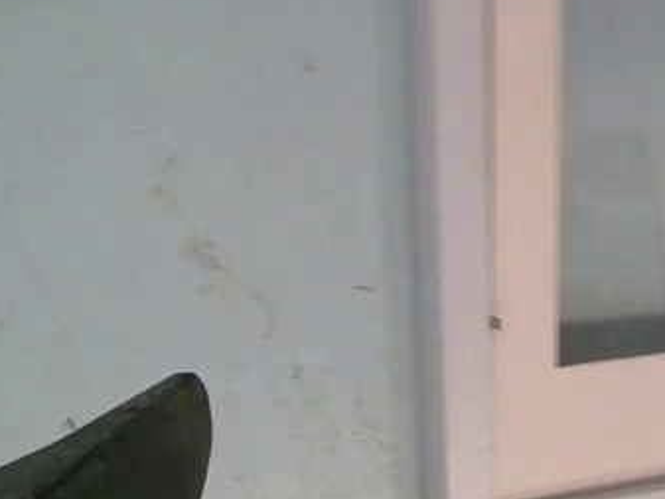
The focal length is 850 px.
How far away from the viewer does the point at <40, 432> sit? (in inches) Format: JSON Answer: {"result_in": 11.2}
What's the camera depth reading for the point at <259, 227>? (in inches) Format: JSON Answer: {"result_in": 11.4}
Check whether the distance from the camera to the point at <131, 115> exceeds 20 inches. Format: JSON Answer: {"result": false}
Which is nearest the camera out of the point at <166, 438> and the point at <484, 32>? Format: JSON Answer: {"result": "point at <166, 438>"}
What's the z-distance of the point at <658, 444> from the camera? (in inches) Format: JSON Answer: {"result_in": 12.2}
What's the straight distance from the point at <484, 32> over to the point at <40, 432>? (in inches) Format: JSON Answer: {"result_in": 7.6}
